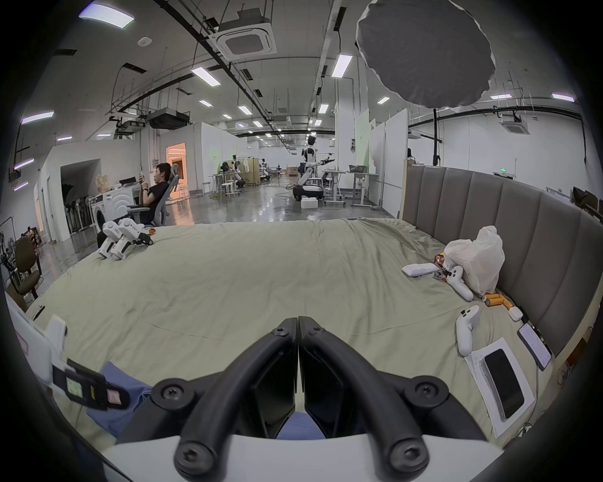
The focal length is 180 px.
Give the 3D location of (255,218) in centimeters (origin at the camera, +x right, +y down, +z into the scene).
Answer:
(-79.5, -39.5, 298.0)

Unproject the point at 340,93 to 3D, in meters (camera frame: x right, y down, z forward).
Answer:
(1.258, -4.861, 4.428)

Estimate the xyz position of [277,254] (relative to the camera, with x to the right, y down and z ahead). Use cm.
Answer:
(-8.4, 4.7, 61.9)

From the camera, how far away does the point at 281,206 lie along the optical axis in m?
3.69

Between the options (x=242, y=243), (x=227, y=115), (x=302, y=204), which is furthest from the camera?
(x=227, y=115)

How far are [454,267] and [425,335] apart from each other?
0.963 ft

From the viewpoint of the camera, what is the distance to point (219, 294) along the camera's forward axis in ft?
1.35

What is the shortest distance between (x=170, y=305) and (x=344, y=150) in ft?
18.99

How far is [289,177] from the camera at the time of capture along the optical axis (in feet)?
21.59

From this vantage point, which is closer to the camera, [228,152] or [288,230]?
[288,230]

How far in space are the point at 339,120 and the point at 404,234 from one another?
5.62 metres

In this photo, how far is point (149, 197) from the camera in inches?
51.27

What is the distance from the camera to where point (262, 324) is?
33.4 cm

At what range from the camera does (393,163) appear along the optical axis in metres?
2.47

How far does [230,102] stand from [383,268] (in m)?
7.86

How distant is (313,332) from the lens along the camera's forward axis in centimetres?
7.9

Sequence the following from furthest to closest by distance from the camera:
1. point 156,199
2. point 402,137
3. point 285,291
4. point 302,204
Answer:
point 302,204, point 402,137, point 156,199, point 285,291

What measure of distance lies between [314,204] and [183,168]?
5667mm

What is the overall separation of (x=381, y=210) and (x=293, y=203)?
1.88m

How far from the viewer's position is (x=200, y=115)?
521.1 cm

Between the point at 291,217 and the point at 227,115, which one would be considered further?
the point at 227,115

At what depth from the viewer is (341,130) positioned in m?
4.85

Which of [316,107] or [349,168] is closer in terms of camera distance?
[349,168]
